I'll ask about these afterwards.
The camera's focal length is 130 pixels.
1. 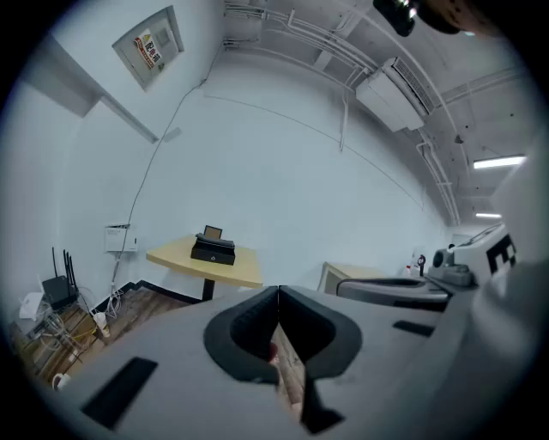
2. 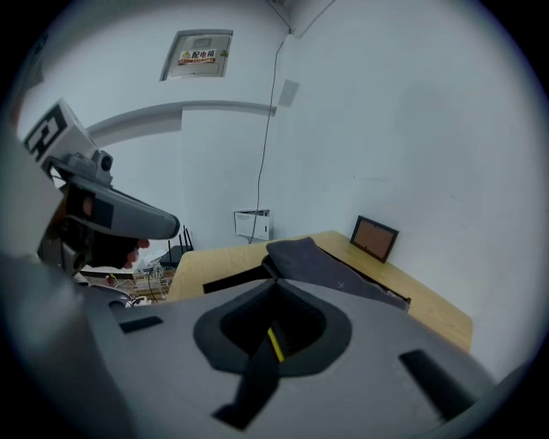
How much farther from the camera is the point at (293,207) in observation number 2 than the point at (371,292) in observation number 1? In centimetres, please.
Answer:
77.9 centimetres
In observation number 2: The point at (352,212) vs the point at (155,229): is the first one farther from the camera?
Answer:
yes
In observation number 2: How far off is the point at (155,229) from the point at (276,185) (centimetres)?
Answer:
95.6 centimetres
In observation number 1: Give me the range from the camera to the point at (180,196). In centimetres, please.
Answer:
97.5 centimetres
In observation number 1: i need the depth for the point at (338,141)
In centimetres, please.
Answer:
128.7 centimetres
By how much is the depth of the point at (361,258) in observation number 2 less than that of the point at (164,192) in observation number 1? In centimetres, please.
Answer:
57.1 centimetres
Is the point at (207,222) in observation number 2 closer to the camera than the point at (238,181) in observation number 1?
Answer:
yes
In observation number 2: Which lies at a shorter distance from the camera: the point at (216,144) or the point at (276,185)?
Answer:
the point at (216,144)
